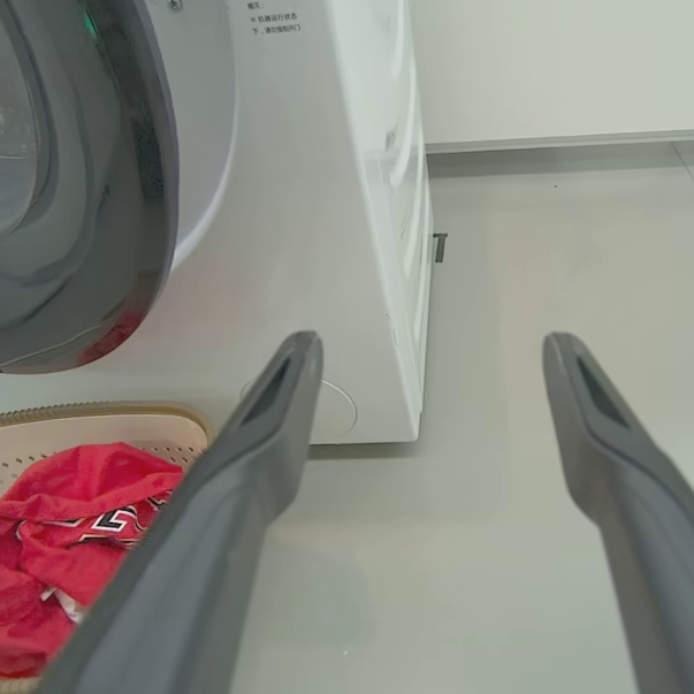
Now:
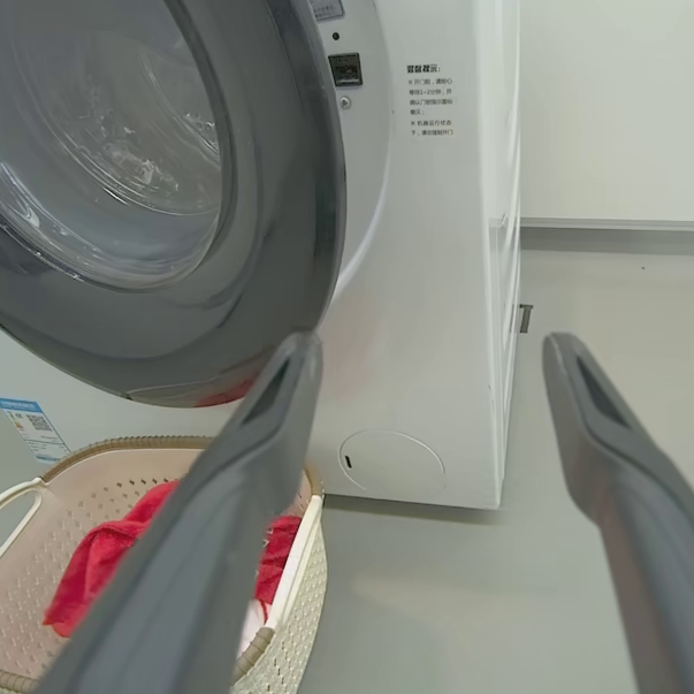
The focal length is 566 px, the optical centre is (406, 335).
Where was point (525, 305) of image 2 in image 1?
[439, 234]
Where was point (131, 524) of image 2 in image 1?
[11, 504]
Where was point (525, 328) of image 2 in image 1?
[440, 258]
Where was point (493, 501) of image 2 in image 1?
[410, 433]
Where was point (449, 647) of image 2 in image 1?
[375, 584]
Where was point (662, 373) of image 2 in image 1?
[576, 290]
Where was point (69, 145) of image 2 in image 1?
out of view
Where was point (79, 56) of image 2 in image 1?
out of view
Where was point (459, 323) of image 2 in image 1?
[344, 250]
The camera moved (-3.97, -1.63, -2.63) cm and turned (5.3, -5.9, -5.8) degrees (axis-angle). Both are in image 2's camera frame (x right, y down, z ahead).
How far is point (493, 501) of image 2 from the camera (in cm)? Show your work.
In image 1: (410, 433)
Lens distortion: small
Corrected for the turn = (410, 433) rotated by (-5.3, 5.9, 5.8) degrees = (456, 491)
Parallax in x = 456 - 493 = -37 px
Pixels from centre = 456 - 406 = 50 px
Depth = (focal length * move right - pixels from centre * move ahead) / parallax = (566 * (-3.97) - 50 * (-2.63)) / (-37) = (-2247.02 - (-131.5)) / (-37) = -2115.52 / (-37) = 57.2 cm
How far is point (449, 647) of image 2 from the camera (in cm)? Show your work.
In image 1: (375, 584)
Lens distortion: small
Corrected for the turn = (375, 584) rotated by (-5.3, 5.9, 5.8) degrees = (404, 647)
Parallax in x = 404 - 449 = -45 px
Pixels from centre = 404 - 406 = -2 px
Depth = (focal length * move right - pixels from centre * move ahead) / parallax = (566 * (-3.97) - (-2) * (-2.63)) / (-45) = (-2247.02 - 5.26) / (-45) = -2252.28 / (-45) = 50.1 cm
